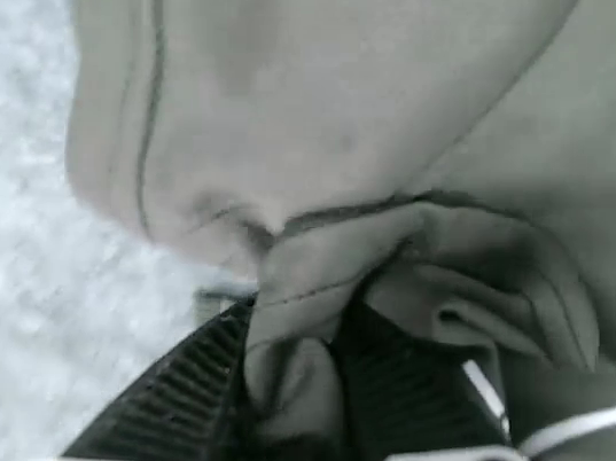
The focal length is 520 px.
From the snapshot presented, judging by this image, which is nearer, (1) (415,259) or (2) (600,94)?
(2) (600,94)

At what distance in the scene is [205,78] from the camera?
3.99 inches

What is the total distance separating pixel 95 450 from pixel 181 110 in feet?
0.208

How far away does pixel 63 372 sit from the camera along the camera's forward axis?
16.2 cm

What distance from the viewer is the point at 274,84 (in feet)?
0.322

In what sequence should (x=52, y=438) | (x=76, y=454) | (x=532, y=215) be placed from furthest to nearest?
1. (x=52, y=438)
2. (x=532, y=215)
3. (x=76, y=454)

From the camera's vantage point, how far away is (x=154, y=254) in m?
0.134

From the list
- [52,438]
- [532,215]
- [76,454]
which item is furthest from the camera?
[52,438]

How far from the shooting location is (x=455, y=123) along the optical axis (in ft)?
0.320

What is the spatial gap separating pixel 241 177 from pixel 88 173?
3.6cm

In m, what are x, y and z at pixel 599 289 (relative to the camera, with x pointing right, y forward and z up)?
(0.061, 0.109, -0.012)

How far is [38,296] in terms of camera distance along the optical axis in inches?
5.78

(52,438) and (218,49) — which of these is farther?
(52,438)

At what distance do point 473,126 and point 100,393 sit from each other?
0.457ft

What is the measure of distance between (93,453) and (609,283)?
0.337 feet

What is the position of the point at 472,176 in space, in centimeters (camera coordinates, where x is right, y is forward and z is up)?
(3.3, 10.3, 1.1)

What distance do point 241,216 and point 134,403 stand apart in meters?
0.045

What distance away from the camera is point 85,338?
0.504ft

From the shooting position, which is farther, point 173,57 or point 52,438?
point 52,438

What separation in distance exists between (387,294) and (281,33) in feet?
0.192

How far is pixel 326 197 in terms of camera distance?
10.8 centimetres

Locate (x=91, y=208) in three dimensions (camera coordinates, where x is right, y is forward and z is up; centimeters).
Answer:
(-5.2, 12.7, 0.5)

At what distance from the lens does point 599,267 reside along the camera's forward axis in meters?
0.107
